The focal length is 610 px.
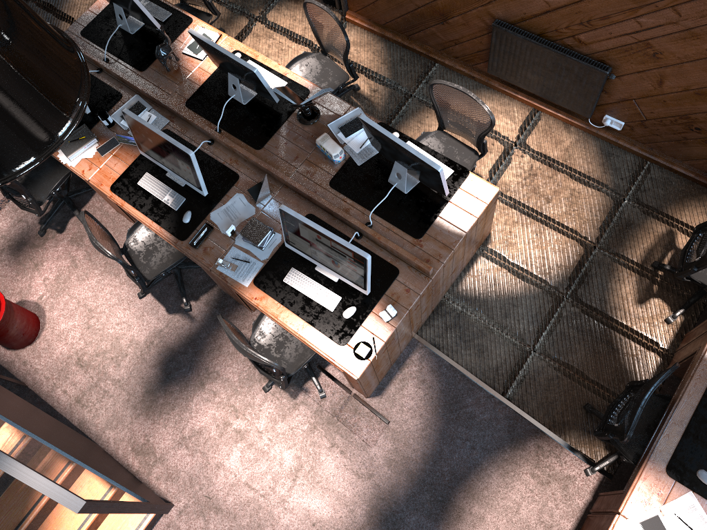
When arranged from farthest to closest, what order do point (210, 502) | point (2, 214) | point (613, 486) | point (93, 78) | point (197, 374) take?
point (2, 214)
point (93, 78)
point (197, 374)
point (210, 502)
point (613, 486)

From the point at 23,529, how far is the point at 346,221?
9.82ft

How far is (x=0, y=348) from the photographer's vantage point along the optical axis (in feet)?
17.3

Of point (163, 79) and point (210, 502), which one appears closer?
point (210, 502)

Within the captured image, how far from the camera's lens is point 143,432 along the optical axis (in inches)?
191

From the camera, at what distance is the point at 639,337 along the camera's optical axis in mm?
4683

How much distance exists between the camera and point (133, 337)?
5163mm

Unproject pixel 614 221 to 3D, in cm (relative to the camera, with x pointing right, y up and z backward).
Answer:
(215, 36, -506)

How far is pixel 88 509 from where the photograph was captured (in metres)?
3.50

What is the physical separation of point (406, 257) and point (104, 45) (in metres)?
3.42

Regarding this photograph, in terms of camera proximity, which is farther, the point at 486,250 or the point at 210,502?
the point at 486,250

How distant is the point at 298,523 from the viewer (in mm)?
4457

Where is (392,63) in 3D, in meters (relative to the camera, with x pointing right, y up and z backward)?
(0.38, 1.95, -5.94)

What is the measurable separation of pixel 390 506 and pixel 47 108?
12.9 feet

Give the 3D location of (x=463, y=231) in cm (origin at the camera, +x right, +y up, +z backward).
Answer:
(79, 24, -439)

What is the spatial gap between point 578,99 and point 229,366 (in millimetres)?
3624

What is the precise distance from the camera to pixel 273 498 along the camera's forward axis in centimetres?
455

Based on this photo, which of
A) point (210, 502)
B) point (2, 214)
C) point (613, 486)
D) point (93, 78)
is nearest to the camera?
point (613, 486)

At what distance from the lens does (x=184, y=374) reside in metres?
4.99

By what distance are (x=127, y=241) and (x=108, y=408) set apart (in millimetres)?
1362

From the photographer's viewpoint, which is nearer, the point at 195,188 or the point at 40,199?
the point at 195,188

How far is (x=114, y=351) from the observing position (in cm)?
514

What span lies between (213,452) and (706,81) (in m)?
4.51
